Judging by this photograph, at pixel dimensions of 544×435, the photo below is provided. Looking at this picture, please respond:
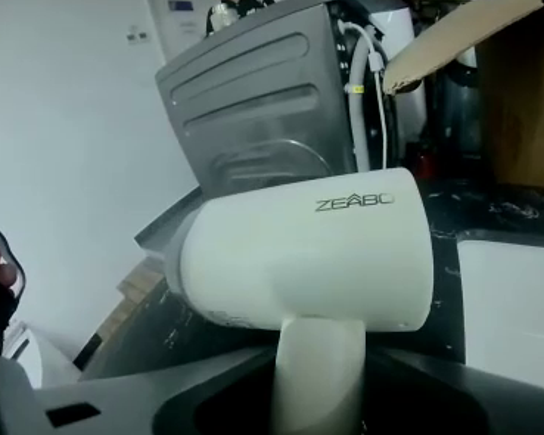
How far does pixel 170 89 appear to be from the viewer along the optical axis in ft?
1.946

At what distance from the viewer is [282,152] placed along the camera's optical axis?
0.553m

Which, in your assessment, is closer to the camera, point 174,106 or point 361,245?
point 361,245

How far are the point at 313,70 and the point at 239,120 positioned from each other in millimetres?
234

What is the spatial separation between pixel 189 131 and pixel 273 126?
0.970ft

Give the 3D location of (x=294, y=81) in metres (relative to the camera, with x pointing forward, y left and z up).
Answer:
(0.420, -0.036, 0.276)

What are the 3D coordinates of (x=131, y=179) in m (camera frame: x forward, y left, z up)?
(1.624, 1.069, 0.297)

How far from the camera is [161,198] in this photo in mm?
1737

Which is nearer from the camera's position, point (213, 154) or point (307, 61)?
point (307, 61)

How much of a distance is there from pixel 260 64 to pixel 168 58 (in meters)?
2.089

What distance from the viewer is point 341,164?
487 millimetres

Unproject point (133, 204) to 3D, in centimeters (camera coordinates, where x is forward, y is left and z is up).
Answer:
(156.5, 101.3, 10.6)

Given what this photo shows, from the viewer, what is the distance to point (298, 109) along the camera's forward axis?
1.500 feet

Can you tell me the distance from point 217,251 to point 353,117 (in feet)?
1.415

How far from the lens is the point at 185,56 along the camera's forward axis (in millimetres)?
504

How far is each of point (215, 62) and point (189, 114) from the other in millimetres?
185

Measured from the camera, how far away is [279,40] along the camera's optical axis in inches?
14.88

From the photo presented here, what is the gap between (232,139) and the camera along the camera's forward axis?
60.8cm

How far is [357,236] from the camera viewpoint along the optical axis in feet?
0.227

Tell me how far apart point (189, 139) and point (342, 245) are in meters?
0.721

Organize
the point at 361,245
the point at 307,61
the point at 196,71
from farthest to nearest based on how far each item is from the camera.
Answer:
the point at 196,71, the point at 307,61, the point at 361,245

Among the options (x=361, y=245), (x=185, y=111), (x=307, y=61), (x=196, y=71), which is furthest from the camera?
(x=185, y=111)

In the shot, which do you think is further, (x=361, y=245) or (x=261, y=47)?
(x=261, y=47)
